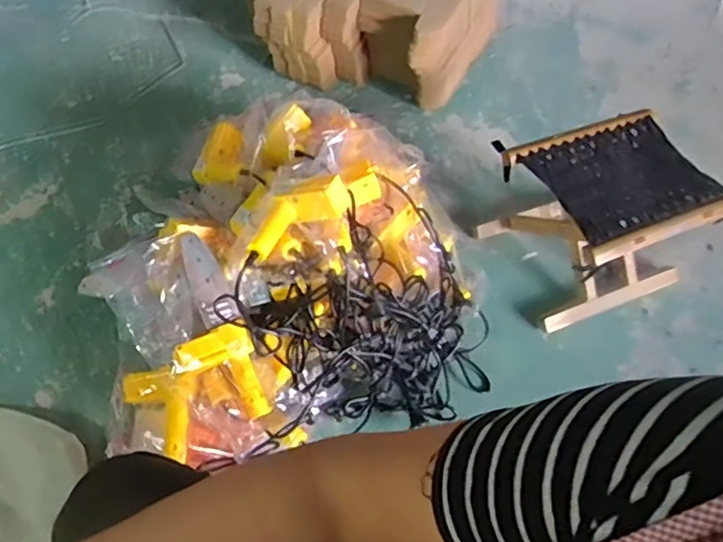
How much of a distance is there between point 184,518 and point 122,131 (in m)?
1.109

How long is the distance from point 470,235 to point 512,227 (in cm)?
8.2

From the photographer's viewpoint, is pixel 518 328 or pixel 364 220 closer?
pixel 364 220

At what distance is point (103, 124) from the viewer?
4.278 ft

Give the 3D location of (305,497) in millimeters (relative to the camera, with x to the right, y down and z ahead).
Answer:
(-38, 151, 396)

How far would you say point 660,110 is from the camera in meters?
1.454

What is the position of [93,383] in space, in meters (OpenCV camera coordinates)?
(-0.448, 0.187, 0.965)

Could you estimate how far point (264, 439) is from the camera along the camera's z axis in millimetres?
895

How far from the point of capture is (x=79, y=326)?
1.022m

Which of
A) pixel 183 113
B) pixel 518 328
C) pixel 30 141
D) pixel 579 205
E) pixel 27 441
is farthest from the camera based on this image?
pixel 183 113

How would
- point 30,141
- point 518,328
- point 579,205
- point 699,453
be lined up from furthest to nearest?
point 30,141, point 518,328, point 579,205, point 699,453

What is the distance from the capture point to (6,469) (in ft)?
2.809

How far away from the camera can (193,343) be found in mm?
860

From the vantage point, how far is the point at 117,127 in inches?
51.52

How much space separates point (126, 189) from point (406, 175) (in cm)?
58.3

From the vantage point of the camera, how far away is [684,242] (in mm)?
1215

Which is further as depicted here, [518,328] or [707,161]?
[707,161]

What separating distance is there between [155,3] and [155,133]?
0.461 metres

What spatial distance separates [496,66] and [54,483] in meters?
1.300

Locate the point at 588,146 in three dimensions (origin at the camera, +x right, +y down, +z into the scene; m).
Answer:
(0.380, -0.211, 1.040)

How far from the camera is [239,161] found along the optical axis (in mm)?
1039

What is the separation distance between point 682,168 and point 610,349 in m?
0.331

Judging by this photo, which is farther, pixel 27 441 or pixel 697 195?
pixel 697 195
